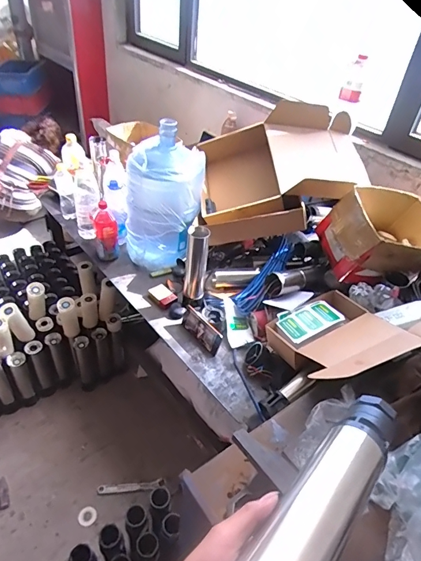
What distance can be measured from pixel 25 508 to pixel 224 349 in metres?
0.948

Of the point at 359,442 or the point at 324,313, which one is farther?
the point at 324,313

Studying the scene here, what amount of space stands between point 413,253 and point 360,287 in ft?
0.715

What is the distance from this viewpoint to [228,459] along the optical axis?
799 millimetres

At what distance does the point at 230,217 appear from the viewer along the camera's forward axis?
133.9 centimetres

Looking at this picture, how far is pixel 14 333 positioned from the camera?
1511 millimetres

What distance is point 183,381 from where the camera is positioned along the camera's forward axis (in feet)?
5.110

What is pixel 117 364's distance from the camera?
1.793m

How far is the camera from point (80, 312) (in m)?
1.639

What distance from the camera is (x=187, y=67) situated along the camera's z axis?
99.05 inches

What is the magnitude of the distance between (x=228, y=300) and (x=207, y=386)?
310mm

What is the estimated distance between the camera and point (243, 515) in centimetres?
32.8

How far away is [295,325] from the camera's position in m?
1.100

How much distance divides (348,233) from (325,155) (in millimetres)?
401

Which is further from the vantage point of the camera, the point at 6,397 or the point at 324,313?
the point at 6,397

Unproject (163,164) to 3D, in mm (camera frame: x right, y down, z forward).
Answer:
(-165, -407, 1364)

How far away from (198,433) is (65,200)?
1124mm

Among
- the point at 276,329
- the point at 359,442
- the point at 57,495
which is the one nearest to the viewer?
the point at 359,442

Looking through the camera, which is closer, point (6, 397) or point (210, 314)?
point (210, 314)

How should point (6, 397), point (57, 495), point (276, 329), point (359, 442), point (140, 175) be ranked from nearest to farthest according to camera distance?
point (359, 442)
point (276, 329)
point (140, 175)
point (57, 495)
point (6, 397)

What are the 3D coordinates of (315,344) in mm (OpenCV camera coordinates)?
(275, 167, 1022)

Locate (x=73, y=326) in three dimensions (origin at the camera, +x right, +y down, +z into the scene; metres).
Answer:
(-0.577, 0.193, 1.639)

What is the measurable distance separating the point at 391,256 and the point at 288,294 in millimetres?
326
